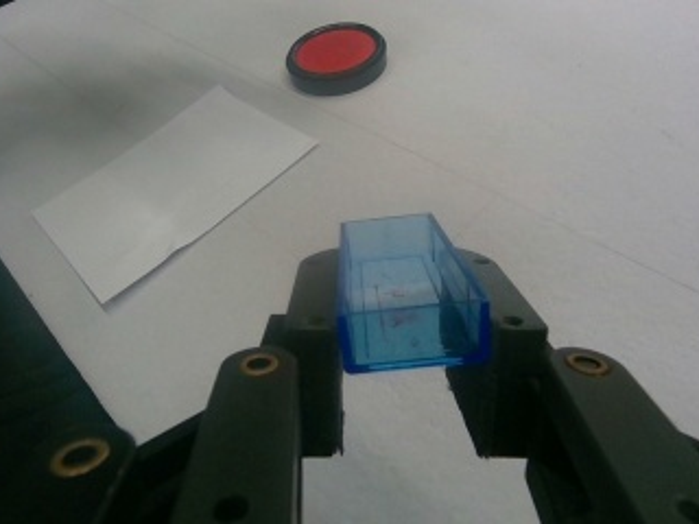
the depth at point (53, 308)? (Unit: cm) Round it. Reply in plain English.

It's about 24 cm away.

Determine whether point (612, 324) is positioned at a distance of less than 10 cm from the camera.

No.

Tell me the distance between the camera and point (492, 75). (Unit: cm) Round it. Reply in plain English.

Roughly 30 cm from the viewpoint.

